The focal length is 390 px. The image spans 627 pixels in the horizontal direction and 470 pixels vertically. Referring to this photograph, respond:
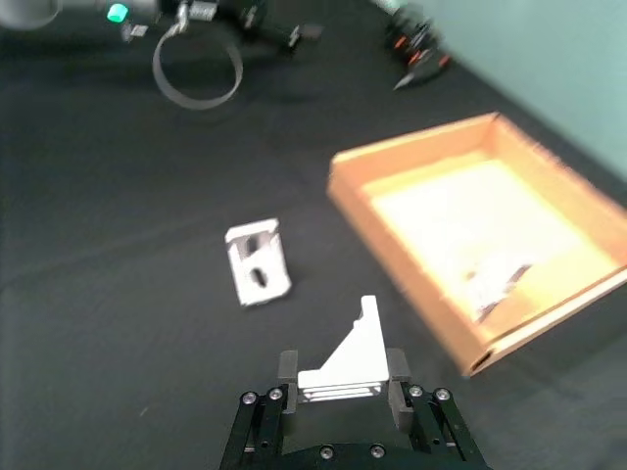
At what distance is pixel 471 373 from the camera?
26.2 centimetres

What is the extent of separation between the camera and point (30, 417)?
0.726 feet

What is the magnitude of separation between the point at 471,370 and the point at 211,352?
17.6cm

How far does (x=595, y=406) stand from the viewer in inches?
10.26

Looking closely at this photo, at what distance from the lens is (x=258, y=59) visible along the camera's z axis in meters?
0.516

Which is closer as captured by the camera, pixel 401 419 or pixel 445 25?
pixel 401 419

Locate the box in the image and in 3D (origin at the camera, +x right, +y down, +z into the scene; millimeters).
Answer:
[459, 215], at (139, -19, 364)

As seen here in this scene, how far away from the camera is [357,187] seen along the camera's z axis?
1.042 ft

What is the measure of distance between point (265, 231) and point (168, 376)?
0.114 m

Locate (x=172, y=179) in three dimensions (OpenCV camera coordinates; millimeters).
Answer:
(-129, -52, 355)

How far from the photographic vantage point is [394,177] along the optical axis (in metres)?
0.388

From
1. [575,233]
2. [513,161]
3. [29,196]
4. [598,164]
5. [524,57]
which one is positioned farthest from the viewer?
[524,57]

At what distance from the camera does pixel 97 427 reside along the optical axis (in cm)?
22.1

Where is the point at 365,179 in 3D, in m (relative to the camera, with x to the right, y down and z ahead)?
(0.051, -0.054, 0.374)

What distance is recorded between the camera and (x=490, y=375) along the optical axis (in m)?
0.267

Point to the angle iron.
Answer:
(353, 348)

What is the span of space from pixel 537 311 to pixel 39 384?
0.352m

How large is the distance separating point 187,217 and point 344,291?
0.146 meters

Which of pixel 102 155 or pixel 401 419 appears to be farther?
pixel 102 155
